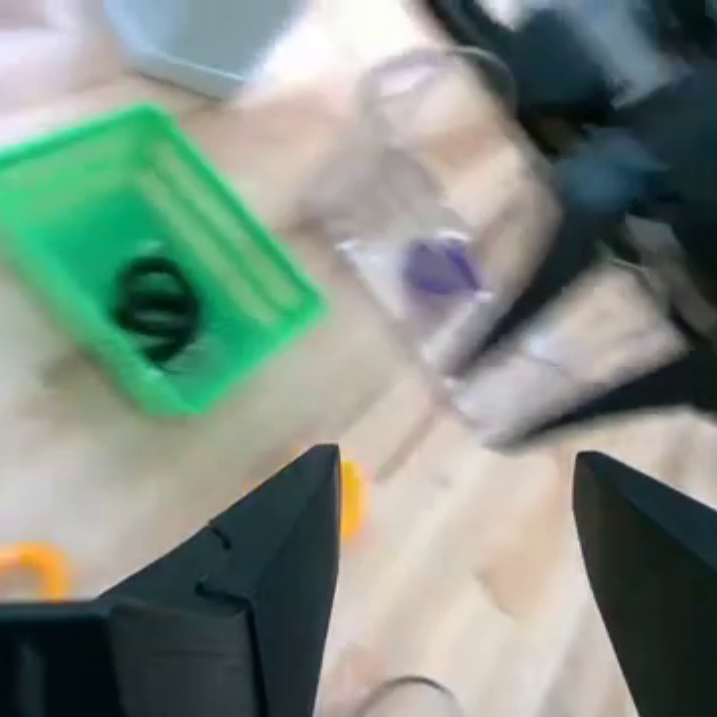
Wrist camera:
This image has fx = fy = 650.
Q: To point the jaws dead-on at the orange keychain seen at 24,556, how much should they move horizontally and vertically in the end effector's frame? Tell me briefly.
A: Move the gripper 19.5 cm left and 13.6 cm down.
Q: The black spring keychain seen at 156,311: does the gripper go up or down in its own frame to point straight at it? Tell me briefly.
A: You'd move down.
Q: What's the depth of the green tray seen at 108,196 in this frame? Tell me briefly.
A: The camera is 38.7 cm from the green tray.
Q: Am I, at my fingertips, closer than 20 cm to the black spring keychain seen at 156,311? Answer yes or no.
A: No
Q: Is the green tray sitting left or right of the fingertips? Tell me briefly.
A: For the green tray, it's left.
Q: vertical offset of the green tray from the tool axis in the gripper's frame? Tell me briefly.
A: Moving 1.9 cm up aligns it.
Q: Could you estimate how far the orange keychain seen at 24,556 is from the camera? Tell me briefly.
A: 30.7 cm or so.
